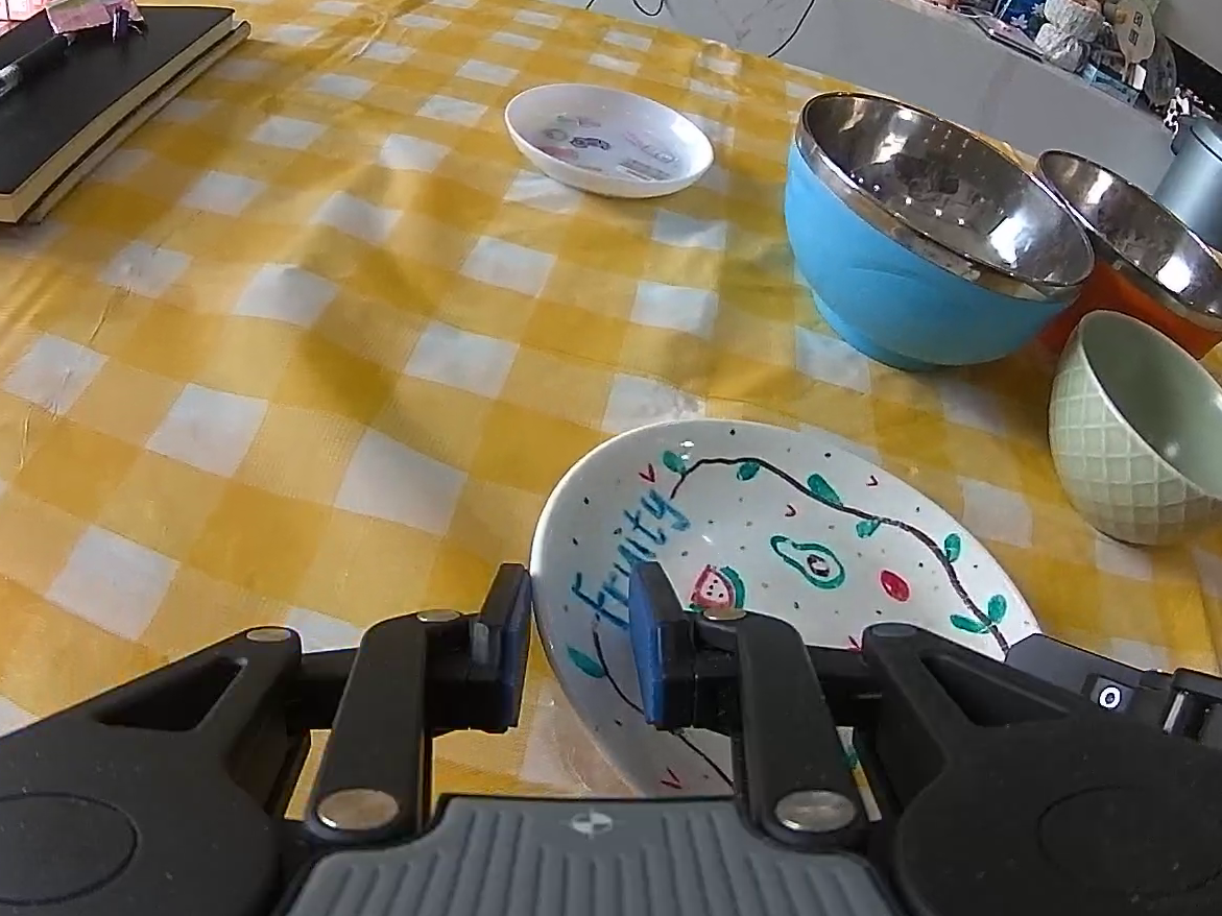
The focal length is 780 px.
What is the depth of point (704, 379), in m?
0.256
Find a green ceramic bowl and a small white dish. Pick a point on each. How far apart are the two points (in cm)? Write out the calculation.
Green ceramic bowl: pixel (1145, 386), depth ≈ 25.9 cm
Small white dish: pixel (605, 142), depth ≈ 35.5 cm
Offset across the image ≈ 24.8 cm
Depth offset = 35.5 − 25.9 = 9.6 cm
Straight-line distance = √(offset across the image² + depth offset²) = √(24.8² + 9.6²) = 26.6 cm
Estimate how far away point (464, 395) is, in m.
0.229
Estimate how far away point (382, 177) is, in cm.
30.3
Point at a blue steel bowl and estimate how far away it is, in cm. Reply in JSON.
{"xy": [930, 249], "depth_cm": 22.1}
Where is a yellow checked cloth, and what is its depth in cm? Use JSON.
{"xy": [298, 367], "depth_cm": 22.0}
